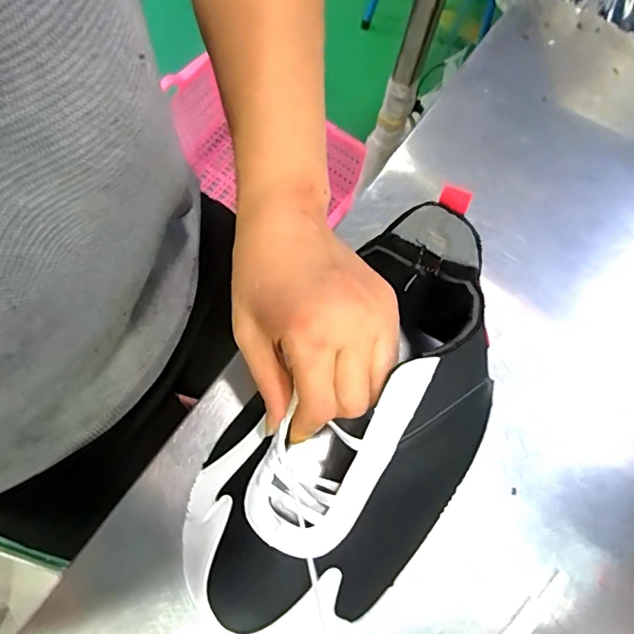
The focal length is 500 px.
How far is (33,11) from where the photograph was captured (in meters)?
0.15

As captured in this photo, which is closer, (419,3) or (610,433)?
(610,433)

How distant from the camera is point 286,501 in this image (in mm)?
256

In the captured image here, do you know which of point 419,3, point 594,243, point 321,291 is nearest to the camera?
point 321,291

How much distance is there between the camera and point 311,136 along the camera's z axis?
284 mm

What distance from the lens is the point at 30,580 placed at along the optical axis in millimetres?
916

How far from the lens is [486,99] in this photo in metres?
0.43

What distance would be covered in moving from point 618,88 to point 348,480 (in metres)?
0.41

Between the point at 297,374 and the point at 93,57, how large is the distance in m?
0.15

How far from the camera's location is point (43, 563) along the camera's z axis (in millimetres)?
924

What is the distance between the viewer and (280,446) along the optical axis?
0.26 m

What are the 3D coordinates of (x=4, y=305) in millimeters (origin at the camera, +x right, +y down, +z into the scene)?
(-114, -4, 174)

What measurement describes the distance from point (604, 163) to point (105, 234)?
0.39 m

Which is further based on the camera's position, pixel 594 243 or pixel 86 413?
pixel 594 243

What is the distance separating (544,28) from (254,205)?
0.36m

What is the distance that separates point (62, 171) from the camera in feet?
0.58

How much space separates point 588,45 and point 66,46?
0.46 metres

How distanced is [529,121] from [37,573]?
1.11 meters

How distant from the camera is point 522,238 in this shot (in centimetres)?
39.4

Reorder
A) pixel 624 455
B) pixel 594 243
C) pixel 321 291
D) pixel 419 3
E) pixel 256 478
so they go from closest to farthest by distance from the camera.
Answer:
pixel 321 291, pixel 256 478, pixel 624 455, pixel 594 243, pixel 419 3

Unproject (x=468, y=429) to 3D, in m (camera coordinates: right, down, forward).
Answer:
(0.088, 0.067, 0.292)

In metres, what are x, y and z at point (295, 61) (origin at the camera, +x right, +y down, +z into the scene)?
(-0.013, -0.138, 0.287)

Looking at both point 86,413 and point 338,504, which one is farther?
point 86,413
